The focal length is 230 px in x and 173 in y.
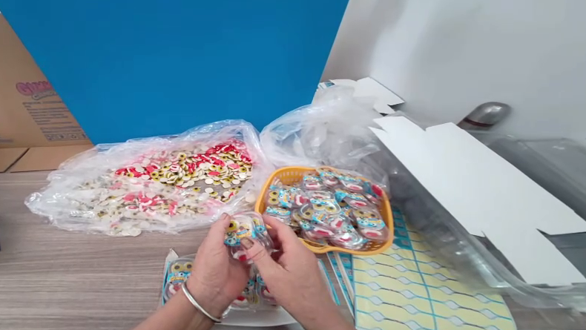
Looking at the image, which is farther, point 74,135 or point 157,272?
point 74,135

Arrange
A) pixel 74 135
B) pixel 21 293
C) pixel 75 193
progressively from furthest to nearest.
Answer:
pixel 74 135
pixel 75 193
pixel 21 293

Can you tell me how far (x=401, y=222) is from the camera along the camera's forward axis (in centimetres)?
60.9

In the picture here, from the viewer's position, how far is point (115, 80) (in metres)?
0.418

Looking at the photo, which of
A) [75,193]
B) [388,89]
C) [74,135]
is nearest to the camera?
[75,193]

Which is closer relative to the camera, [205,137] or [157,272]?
[157,272]

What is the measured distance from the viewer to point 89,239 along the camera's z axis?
37.9 centimetres

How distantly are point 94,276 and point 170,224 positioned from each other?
17.9 cm

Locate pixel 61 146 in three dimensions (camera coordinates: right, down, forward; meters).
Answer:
(-0.725, -0.081, 0.564)

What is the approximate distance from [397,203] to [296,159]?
10.57 inches

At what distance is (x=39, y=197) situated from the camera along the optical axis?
14.22 inches

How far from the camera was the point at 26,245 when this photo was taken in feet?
1.094

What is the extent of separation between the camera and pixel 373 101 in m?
1.007

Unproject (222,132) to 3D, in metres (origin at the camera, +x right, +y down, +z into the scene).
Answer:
(-0.175, -0.109, 0.564)

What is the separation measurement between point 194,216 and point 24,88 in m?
0.643

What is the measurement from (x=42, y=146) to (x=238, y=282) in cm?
81.7

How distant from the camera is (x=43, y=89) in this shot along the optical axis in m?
0.452

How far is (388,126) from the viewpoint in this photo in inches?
27.44

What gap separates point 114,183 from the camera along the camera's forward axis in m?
0.469

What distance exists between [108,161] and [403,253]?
28.44 inches

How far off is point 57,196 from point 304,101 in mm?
647

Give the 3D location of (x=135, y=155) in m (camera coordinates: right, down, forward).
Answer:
(-0.398, -0.034, 0.512)

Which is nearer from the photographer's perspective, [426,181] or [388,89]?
[426,181]
